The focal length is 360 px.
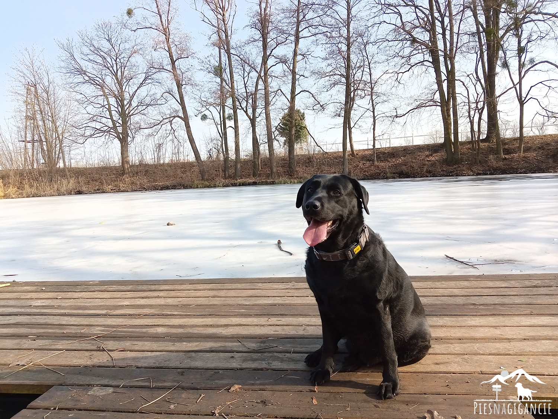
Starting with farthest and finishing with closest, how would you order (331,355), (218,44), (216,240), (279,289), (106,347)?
1. (218,44)
2. (216,240)
3. (279,289)
4. (106,347)
5. (331,355)

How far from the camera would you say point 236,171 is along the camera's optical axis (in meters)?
21.9

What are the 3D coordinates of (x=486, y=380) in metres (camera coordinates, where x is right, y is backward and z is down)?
(0.92, -1.62, 0.76)

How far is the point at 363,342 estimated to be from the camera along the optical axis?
5.69ft

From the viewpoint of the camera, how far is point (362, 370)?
180 centimetres

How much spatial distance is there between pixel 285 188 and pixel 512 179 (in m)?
8.01

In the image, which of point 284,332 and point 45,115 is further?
point 45,115

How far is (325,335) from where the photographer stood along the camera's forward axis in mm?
1782

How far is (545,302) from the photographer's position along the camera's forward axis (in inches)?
96.3

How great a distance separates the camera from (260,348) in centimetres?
205

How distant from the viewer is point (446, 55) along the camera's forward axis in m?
18.1

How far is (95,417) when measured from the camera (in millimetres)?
1504

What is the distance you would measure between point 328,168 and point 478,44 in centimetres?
971

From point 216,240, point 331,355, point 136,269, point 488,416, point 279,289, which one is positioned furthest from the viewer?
point 216,240

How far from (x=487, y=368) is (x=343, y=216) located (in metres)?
0.98

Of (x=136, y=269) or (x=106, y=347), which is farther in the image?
(x=136, y=269)

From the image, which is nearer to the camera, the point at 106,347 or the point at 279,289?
the point at 106,347

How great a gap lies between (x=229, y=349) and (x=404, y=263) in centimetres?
221

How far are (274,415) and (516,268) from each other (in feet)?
9.18

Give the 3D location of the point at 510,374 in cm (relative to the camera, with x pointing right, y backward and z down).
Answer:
(105, -164, 74)

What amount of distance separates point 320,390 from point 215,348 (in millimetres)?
702

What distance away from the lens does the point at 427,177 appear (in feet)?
54.8

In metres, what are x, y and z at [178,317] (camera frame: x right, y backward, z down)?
(-0.71, -2.55, 0.76)
